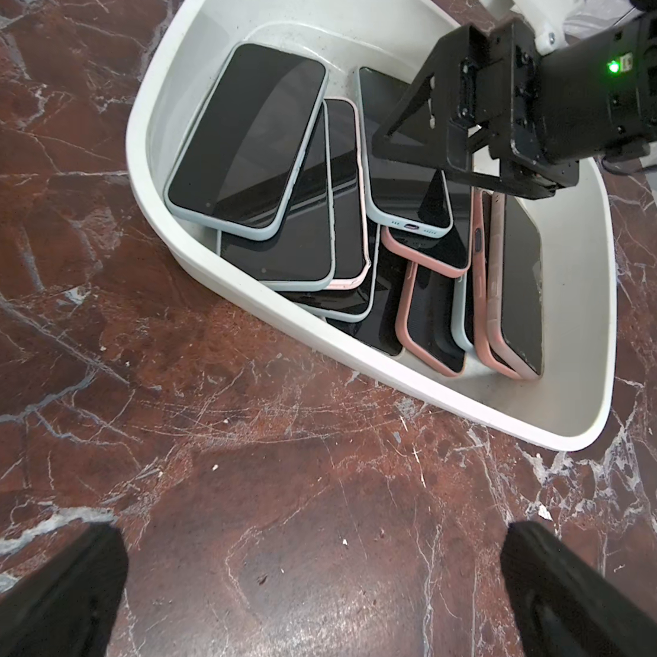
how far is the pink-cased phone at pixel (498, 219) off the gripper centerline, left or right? Around 15.8cm right.
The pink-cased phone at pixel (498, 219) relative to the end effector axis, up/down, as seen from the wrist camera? Jog 0.5cm up.
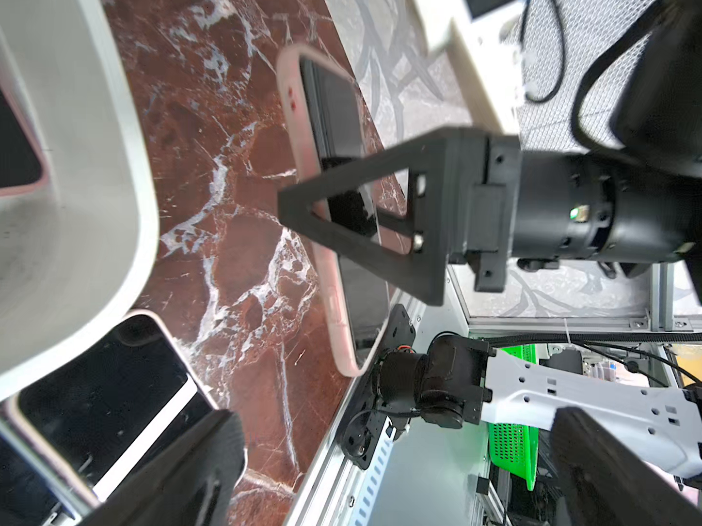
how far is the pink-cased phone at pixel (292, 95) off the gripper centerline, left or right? Around 4.4cm left.
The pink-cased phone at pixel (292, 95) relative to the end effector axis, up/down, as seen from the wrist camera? Jog 7.7cm up.
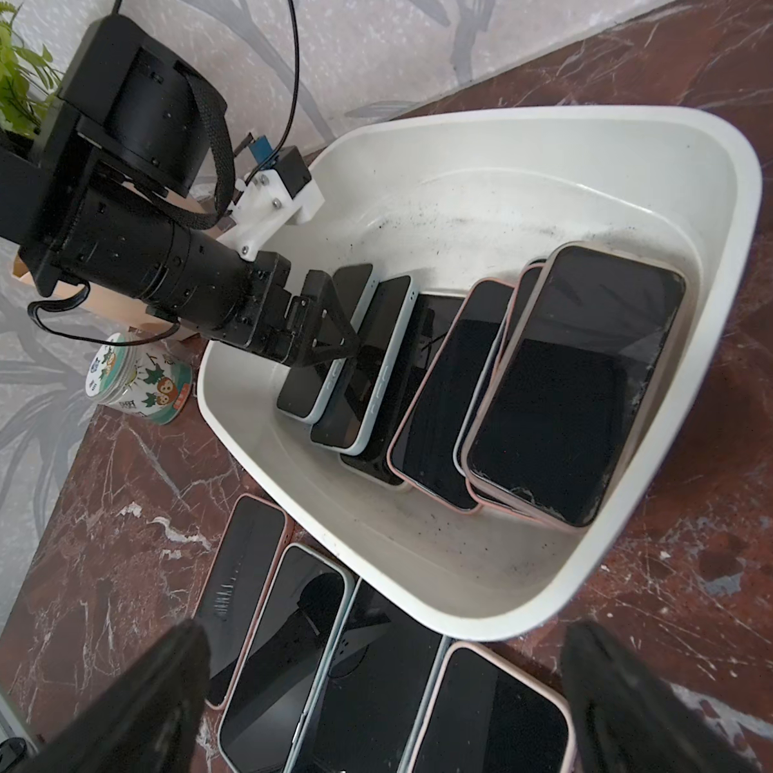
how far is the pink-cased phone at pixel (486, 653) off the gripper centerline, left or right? Around 5.8cm right.
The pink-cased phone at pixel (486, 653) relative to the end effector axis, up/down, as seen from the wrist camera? Jog 15.0cm down.
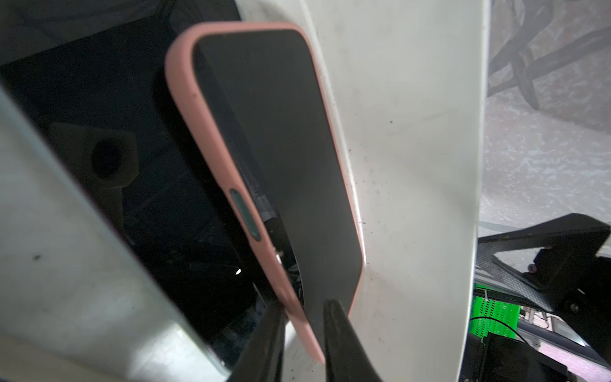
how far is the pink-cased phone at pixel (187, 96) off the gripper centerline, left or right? Around 3.2cm left.
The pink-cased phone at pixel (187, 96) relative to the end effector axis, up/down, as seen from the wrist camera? Jog 8.3cm up.
